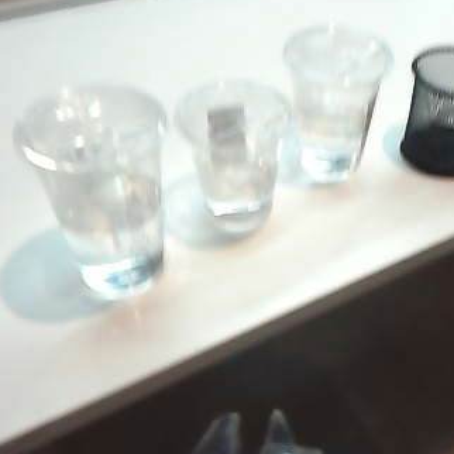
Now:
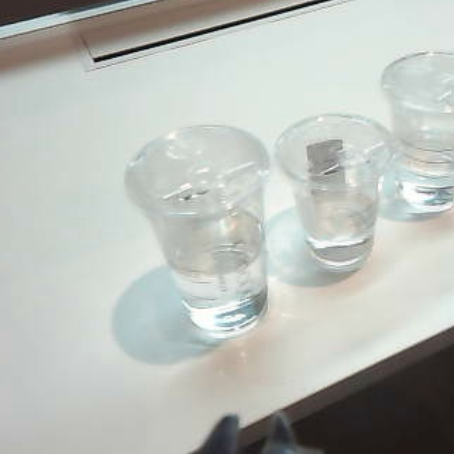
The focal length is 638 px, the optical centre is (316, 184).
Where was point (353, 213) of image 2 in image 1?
[251, 178]
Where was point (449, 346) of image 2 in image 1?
[339, 305]
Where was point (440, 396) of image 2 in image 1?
[338, 368]
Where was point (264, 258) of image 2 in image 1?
[161, 220]
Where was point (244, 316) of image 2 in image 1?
[139, 275]
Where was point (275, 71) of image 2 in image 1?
[180, 40]
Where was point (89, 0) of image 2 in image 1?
out of view
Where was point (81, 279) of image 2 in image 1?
out of view
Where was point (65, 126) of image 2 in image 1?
out of view
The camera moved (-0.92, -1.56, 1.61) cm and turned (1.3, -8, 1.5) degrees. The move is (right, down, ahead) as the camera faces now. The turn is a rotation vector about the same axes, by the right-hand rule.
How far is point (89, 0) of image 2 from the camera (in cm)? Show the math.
Match in image 1: out of view, so can't triangulate
Estimated depth ≈ 91.7 cm
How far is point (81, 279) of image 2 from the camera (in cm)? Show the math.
Match in image 1: out of view, so can't triangulate
Estimated depth ≈ 55.0 cm
